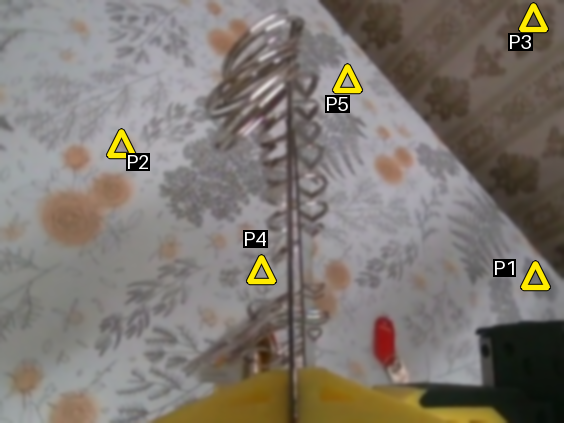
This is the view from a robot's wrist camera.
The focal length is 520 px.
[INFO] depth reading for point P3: 62 centimetres
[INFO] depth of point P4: 46 centimetres
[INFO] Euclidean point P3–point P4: 46 centimetres
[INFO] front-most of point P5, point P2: point P2
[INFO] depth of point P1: 66 centimetres
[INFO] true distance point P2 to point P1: 53 centimetres
